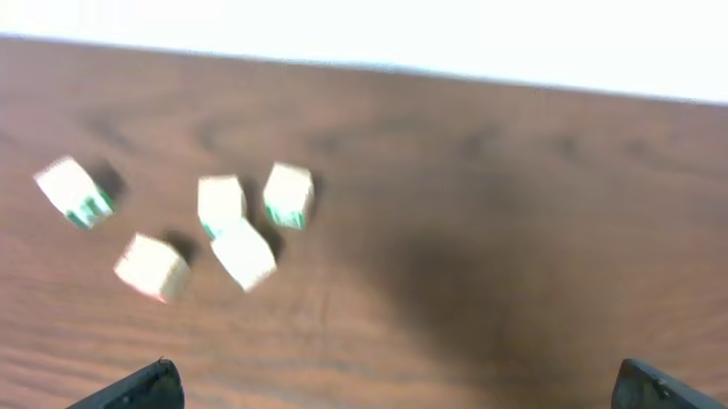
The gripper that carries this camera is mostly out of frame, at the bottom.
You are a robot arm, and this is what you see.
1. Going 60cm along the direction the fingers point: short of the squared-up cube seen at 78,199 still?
no
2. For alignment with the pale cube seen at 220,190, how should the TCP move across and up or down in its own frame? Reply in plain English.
Move 13.6cm to the left and 3.6cm down.
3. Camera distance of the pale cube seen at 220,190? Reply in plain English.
Maybe 34.3cm.
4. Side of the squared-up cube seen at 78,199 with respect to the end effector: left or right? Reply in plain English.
My answer: left.
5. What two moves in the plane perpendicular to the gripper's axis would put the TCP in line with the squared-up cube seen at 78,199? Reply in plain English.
Shift 23.6cm to the left and 3.6cm down.
